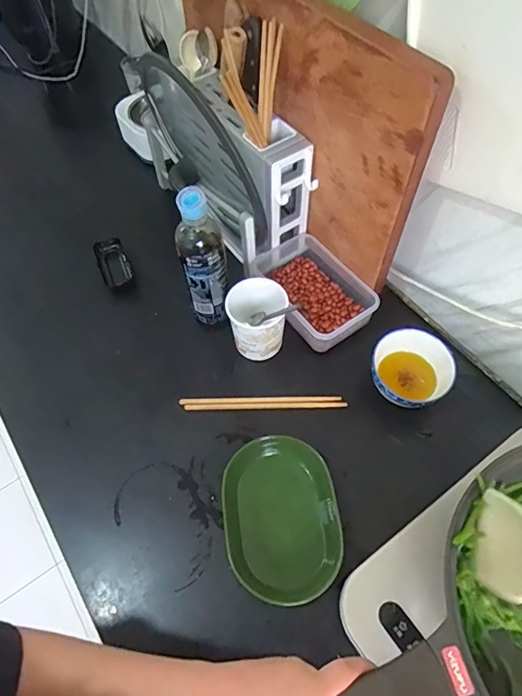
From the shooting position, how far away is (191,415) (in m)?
0.654

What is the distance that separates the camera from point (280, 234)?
723mm

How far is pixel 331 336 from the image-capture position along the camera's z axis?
649 millimetres

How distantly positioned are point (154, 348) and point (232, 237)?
249 millimetres

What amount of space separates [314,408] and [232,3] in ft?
1.746

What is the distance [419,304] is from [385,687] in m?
0.514

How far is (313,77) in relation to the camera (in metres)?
0.547

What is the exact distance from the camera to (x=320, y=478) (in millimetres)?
579

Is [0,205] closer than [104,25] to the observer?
Yes

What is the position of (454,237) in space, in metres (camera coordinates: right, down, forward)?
(0.254, -0.145, 0.590)

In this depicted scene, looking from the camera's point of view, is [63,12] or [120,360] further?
[63,12]

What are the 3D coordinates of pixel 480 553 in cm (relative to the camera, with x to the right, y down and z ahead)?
(21.7, 20.2, 44.3)

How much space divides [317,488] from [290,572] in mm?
102

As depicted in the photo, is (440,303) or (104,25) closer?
(440,303)

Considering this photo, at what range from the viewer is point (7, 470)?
63.34 inches

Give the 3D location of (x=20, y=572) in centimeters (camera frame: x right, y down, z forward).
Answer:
(-65.2, 60.7, 121.7)

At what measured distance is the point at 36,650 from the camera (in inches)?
13.75

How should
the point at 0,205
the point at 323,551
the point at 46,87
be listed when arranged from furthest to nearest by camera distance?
the point at 46,87 > the point at 0,205 > the point at 323,551

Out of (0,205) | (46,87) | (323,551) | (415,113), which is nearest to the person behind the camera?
(415,113)

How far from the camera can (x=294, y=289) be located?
2.432 ft

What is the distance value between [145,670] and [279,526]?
246 mm

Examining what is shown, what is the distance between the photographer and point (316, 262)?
30.15 inches

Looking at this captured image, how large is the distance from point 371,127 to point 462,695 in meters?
0.558
